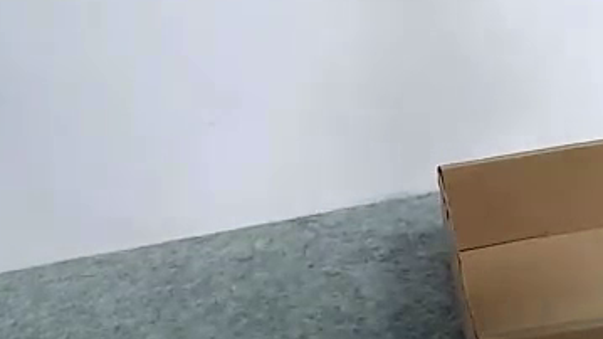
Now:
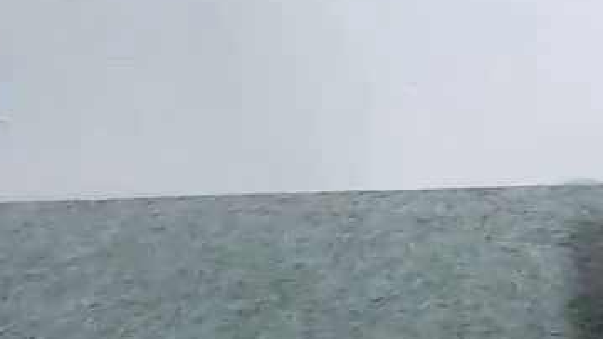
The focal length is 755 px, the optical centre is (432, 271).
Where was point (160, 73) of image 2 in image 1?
out of view
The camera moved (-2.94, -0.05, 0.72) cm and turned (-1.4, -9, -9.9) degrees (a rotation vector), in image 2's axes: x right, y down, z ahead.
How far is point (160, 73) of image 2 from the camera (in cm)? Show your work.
In image 1: out of view, so can't triangulate
Depth by eye ~ 46.0 cm
